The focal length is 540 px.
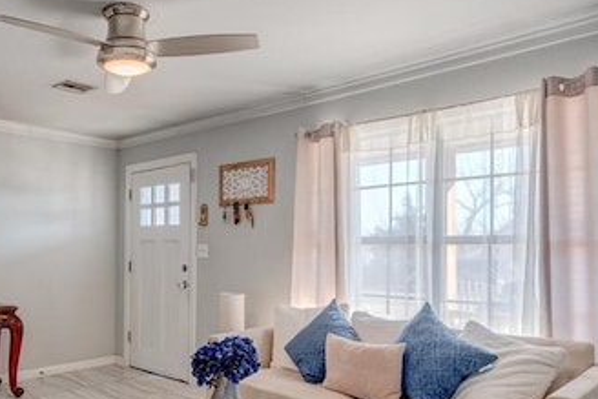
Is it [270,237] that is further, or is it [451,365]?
[270,237]

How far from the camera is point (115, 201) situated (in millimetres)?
5582

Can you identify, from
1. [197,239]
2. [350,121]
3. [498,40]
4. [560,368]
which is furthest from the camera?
[197,239]

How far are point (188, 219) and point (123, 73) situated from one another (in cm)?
251

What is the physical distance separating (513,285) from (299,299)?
1.42 m

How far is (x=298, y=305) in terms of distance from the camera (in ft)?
13.1

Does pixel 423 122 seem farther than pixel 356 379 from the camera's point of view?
Yes

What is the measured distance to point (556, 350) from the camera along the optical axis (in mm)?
2761

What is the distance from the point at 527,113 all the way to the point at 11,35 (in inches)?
112

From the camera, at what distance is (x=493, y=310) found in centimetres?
328

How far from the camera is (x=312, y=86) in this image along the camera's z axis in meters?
4.05

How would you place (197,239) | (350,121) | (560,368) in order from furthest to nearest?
1. (197,239)
2. (350,121)
3. (560,368)

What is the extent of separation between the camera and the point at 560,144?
10.1ft

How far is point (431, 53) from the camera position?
3491 millimetres

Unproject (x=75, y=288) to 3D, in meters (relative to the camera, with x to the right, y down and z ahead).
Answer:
(-2.26, 0.90, 5.12)

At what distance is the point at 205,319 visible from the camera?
4.76m

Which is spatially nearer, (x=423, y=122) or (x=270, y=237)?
(x=423, y=122)

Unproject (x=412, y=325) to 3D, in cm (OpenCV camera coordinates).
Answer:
(62, 71, 313)

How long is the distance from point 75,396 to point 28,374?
2.70 feet

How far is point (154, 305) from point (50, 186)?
1547 mm

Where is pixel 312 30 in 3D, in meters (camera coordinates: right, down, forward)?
(0.05, -0.90, 3.04)

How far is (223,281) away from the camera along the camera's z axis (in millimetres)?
4650

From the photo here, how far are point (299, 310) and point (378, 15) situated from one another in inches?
75.4
